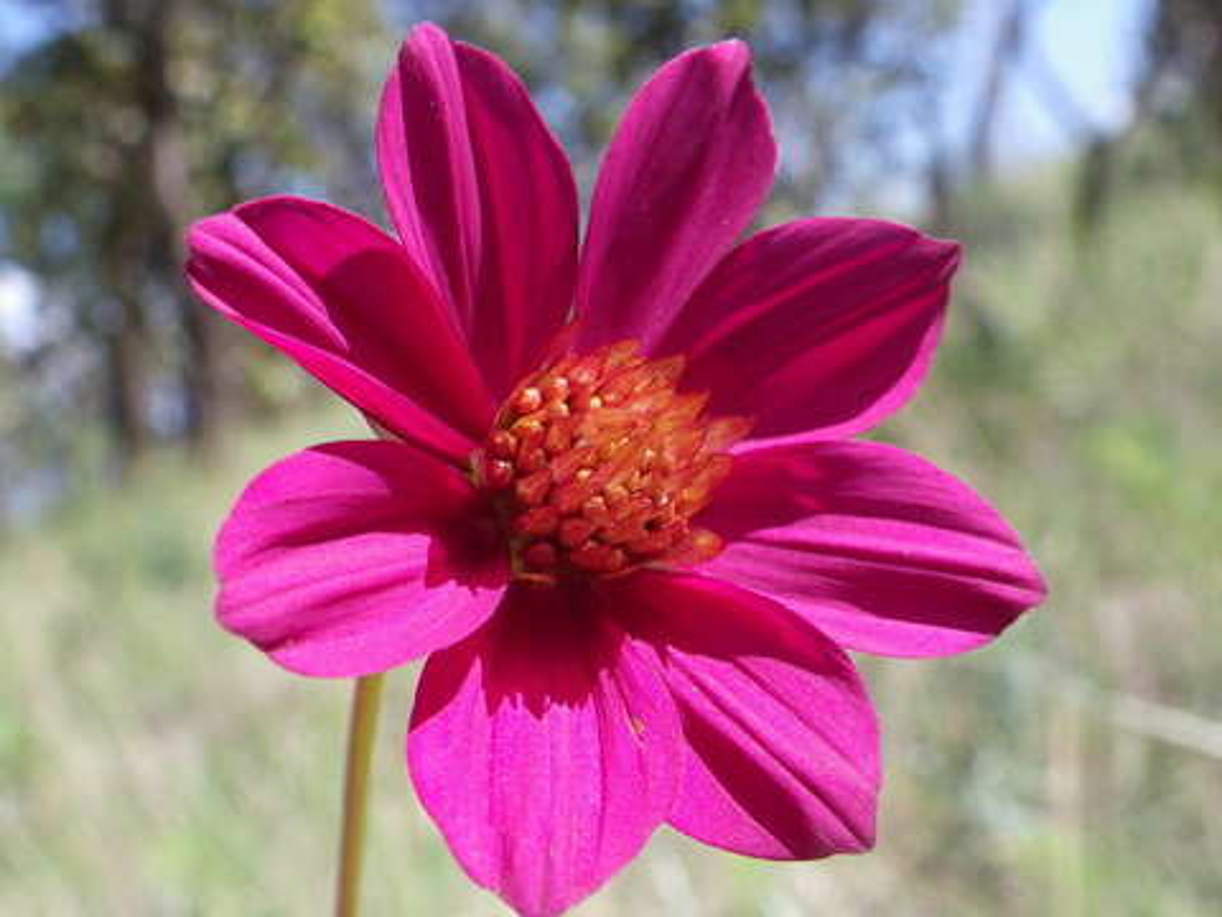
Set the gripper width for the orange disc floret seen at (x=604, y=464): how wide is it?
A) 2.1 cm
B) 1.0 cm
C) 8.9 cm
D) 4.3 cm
A

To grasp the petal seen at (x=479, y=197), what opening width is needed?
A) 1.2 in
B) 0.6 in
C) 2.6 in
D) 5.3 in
B

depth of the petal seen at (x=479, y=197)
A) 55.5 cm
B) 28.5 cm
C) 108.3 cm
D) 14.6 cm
D

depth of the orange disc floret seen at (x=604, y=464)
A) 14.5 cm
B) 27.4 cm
A

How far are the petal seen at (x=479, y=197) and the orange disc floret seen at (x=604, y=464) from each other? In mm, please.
23 mm

